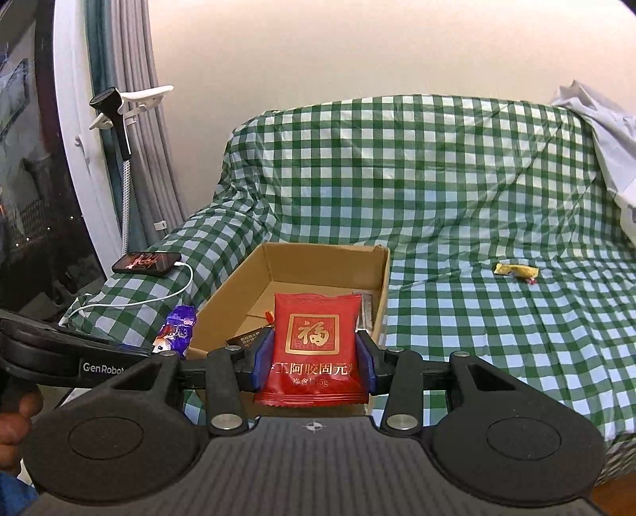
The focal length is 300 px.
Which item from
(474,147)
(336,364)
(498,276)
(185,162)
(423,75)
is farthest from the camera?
(185,162)

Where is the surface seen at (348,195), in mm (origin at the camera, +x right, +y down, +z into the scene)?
(96, -203, 843)

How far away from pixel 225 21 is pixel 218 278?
966mm

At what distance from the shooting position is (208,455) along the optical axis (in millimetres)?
45

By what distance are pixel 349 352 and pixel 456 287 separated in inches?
23.58

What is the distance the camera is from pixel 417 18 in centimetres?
68.0

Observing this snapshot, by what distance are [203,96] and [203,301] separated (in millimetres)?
853

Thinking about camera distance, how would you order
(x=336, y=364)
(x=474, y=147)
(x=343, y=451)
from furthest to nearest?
1. (x=474, y=147)
2. (x=336, y=364)
3. (x=343, y=451)

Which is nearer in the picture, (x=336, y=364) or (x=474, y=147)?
(x=336, y=364)

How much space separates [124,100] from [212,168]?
1.608 ft

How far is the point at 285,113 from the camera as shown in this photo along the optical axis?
2.740 feet

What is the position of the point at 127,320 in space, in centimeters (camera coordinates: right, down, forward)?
(-32.2, 9.6, 43.2)

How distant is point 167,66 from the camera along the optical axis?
92.6cm

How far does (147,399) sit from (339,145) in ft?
2.800

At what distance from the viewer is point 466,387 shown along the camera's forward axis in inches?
2.65

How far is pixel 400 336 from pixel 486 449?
52.2 centimetres

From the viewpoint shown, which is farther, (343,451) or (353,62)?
(353,62)

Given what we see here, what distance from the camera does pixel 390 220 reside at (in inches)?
32.04

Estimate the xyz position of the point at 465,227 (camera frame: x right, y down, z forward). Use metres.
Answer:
(0.417, -0.104, 0.748)

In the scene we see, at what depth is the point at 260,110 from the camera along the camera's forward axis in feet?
3.162

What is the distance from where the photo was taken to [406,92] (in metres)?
0.818

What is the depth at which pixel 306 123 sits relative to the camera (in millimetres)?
822

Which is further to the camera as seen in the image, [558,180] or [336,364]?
[558,180]
